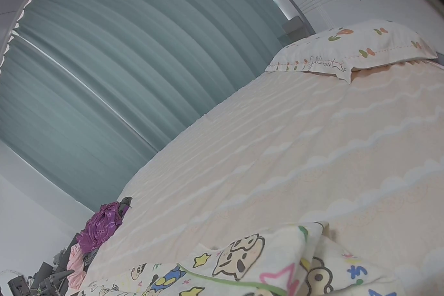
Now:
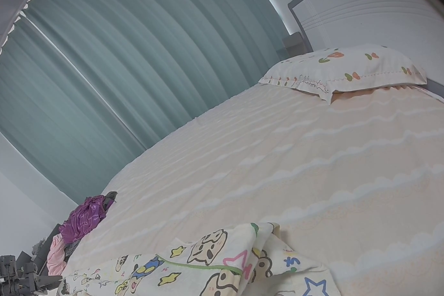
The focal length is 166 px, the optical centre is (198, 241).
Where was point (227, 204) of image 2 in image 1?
[257, 200]
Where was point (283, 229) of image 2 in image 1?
[332, 228]
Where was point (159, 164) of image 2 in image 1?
[172, 164]
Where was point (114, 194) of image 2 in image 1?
[129, 199]
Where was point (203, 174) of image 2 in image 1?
[222, 169]
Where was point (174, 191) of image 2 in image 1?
[192, 191]
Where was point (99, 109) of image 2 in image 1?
[106, 117]
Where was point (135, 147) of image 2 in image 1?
[146, 150]
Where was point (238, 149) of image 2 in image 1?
[258, 138]
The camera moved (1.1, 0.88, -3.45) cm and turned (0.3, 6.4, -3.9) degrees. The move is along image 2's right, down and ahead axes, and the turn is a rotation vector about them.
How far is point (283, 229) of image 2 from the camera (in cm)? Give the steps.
Match in image 1: (332, 228)
Lens distortion: too large to triangulate
Depth ≈ 16.4 cm
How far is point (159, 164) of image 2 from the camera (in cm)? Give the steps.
Match in image 1: (172, 164)
Lens distortion: too large to triangulate
Depth ≈ 66.2 cm
